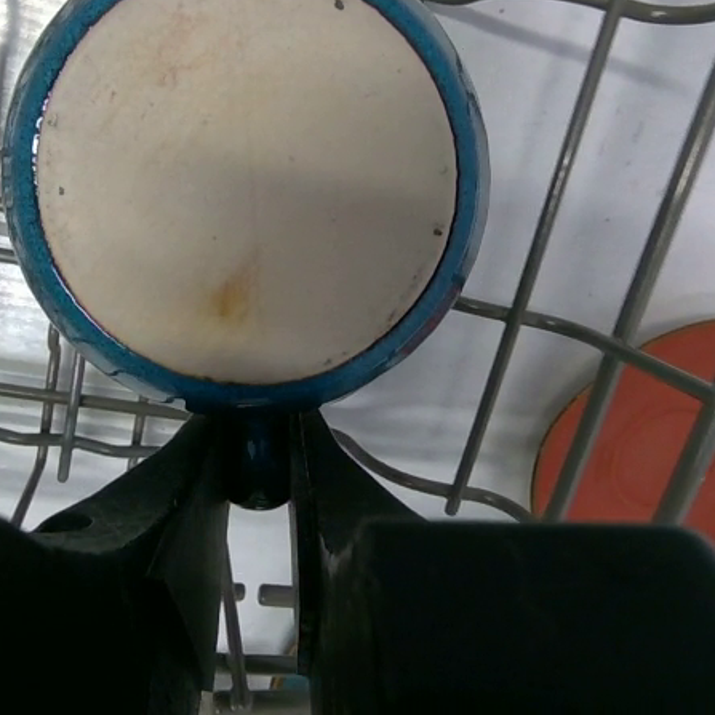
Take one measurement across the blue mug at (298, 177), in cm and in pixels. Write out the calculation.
Real span ≈ 7.5 cm
Opposite edges: (3, 177), (488, 177)
Span in the image = 488 - 3 = 485 px
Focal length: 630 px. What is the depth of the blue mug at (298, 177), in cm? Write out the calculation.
Depth = focal length · real span / span in the image = 630 · 7.5 / 485 = 9.7 cm
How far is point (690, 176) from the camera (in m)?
0.210
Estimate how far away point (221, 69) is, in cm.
9.1
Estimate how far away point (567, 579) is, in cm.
3.2
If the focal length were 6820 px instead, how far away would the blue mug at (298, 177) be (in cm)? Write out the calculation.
Depth = focal length · real span / span in the image = 6820 · 7.5 / 485 = 105.5 cm
